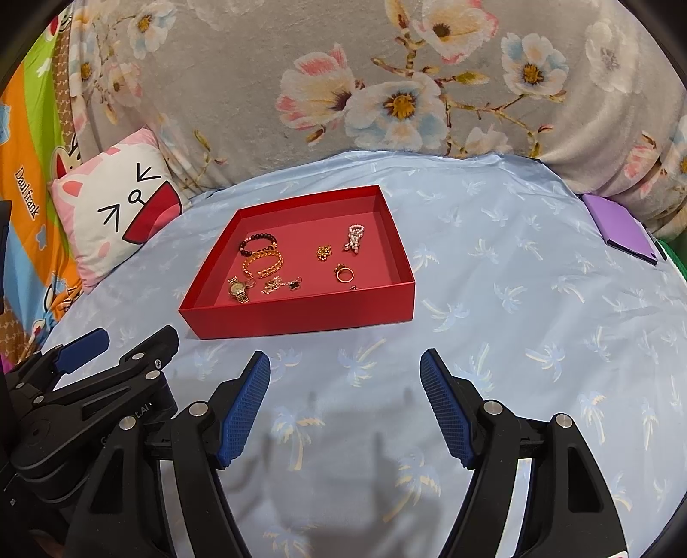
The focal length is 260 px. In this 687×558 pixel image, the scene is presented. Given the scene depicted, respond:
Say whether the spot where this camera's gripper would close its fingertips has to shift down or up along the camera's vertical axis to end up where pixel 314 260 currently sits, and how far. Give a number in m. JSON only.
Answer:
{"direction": "up", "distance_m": 0.075}

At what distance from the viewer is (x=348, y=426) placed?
187 millimetres

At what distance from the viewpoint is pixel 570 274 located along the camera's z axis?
0.863 feet

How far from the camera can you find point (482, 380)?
19.5 centimetres

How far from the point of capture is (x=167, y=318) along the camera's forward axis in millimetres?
308

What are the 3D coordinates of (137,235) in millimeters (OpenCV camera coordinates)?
(-496, -126, 484)

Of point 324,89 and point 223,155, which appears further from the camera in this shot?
point 223,155

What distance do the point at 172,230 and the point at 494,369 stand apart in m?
0.654

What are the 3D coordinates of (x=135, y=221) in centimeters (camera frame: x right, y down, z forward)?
(-49.7, -15.9, 47.1)

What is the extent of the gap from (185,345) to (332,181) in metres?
0.391

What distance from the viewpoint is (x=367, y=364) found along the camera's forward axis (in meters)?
0.228

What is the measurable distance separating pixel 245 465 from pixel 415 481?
130mm

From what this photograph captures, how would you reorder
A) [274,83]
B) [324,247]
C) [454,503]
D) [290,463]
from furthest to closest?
[274,83], [324,247], [290,463], [454,503]

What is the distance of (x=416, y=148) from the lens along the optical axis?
1.737 feet

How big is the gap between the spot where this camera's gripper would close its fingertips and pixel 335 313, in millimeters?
118

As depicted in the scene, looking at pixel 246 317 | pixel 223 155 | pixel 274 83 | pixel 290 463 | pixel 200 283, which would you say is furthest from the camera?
pixel 223 155

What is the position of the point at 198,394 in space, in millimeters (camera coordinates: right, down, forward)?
(-145, 104, 219)

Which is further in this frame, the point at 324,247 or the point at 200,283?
the point at 324,247

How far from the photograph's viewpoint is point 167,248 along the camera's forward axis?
0.470 meters

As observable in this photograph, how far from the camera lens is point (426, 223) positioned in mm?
376

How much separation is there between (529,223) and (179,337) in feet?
1.778

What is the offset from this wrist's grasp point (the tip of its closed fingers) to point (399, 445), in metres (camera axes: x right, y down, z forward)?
(0.039, 0.079, 0.040)

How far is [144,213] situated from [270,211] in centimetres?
36.6

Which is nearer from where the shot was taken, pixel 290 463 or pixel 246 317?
pixel 290 463

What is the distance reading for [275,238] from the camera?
41.3cm

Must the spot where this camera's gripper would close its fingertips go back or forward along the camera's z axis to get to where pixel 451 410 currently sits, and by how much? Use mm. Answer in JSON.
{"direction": "back", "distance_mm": 53}

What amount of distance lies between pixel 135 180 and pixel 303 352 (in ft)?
2.000
